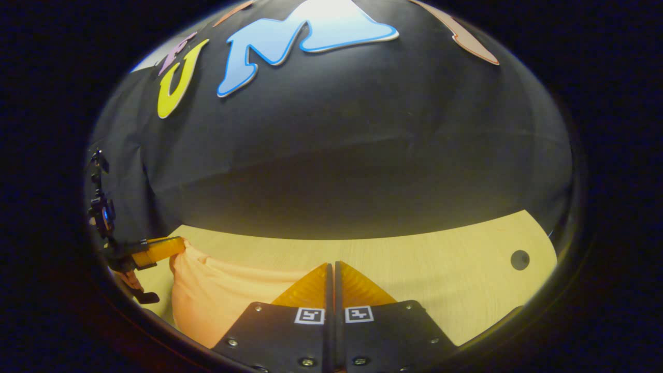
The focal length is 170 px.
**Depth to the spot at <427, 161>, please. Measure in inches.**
8.2in

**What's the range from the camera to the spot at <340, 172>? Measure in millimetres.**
240mm

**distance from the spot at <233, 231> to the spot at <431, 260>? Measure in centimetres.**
43.6cm

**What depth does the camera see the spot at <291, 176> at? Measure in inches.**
10.2in

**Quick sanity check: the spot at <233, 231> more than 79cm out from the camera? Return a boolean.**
false

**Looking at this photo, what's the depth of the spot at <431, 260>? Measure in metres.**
0.200m

